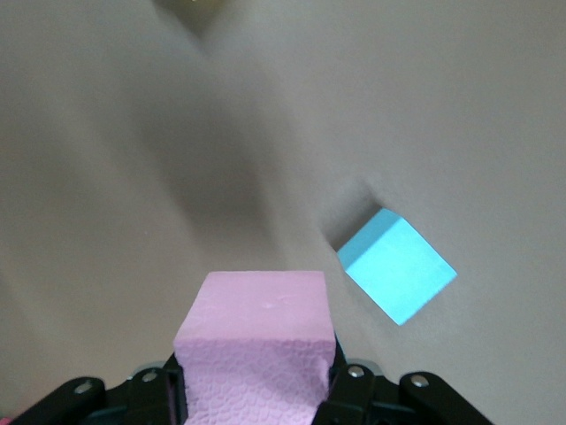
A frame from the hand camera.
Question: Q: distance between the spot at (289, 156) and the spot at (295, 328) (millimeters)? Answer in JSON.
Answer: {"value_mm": 202}

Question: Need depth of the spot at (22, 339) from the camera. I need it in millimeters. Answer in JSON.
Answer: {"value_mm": 341}

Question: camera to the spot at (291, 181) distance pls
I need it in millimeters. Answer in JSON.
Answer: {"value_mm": 306}

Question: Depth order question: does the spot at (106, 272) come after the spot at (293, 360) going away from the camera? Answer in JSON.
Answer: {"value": true}

